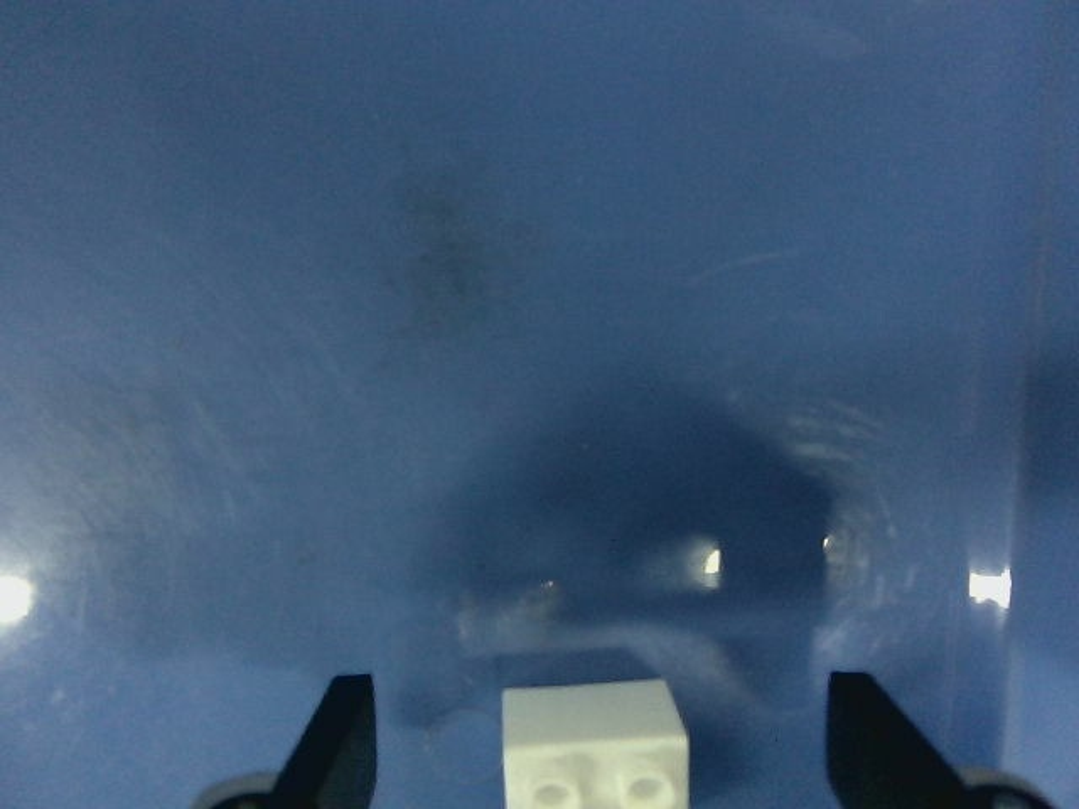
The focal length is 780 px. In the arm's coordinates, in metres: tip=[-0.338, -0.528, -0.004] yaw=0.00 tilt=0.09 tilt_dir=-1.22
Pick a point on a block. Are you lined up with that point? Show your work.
Block: at (604, 745)
Spot straight below the gripper: (604, 687)
Offset right in the image ≈ -0.002 m
Offset up in the image ≈ 0.002 m
Image right, in the arm's axes = (cos(yaw), sin(yaw)) = (cos(0.00), sin(0.00)) = (1.000, 0.000)
Image up, in the arm's axes = (-sin(yaw), cos(yaw)) = (0.000, 1.000)
Move = offset right × image right + offset up × image up = -0.002 × (1.000, 0.000) + 0.002 × (0.000, 1.000) = (-0.002, 0.002) m
Target = tip + move = (-0.338, -0.528) + (-0.002, 0.002) = (-0.340, -0.526) m
Distance to move = √((-0.002)² + 0.002²) = 0.003 m
Lined up (within 0.02 m)? 0.003 < 0.02, so yes
